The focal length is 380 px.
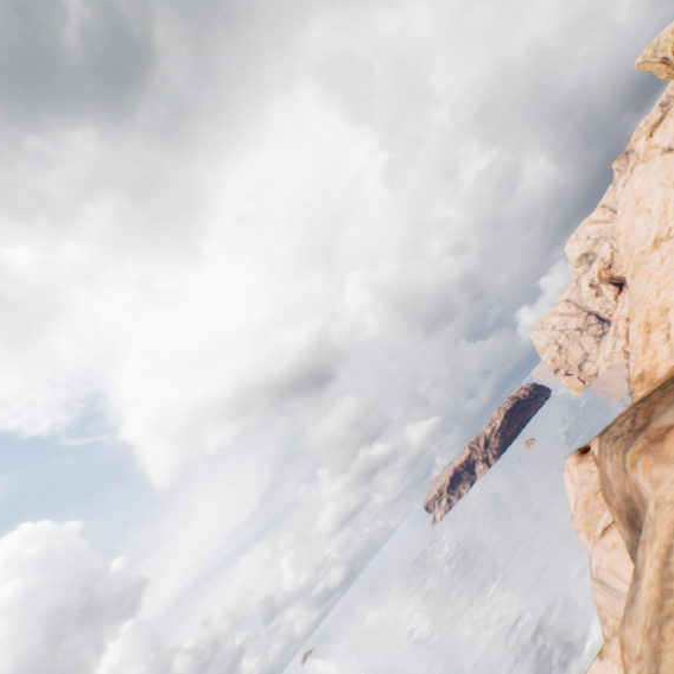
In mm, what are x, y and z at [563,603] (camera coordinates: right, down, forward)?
(32830, 38507, 53127)

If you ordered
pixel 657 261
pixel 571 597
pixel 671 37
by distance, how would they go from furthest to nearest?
pixel 671 37, pixel 571 597, pixel 657 261

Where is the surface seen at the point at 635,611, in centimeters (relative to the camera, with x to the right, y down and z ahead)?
(509, 467, 620)

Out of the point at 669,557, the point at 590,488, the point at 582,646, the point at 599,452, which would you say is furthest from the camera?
the point at 582,646

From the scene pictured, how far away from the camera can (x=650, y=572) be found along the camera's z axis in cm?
606

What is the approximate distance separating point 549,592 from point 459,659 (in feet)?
79.5

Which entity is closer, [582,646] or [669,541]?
[669,541]

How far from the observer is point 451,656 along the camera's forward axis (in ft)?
236

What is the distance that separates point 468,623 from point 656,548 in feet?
303

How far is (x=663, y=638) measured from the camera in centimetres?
518

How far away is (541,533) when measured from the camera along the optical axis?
253ft

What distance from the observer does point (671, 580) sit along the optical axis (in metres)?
5.54

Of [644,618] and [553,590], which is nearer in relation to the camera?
[644,618]

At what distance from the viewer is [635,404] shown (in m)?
9.71

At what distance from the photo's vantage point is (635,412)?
9066 mm

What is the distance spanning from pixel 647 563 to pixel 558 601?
65.9m

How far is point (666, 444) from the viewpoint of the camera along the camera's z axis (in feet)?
23.7

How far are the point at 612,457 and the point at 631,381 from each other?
25.1 feet

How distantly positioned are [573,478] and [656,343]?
53.6 feet

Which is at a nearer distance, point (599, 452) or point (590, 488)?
point (599, 452)

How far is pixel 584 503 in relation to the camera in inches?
783

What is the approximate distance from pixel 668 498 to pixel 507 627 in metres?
75.4

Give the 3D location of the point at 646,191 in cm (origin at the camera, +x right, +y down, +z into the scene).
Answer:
(1333, -622, 1586)
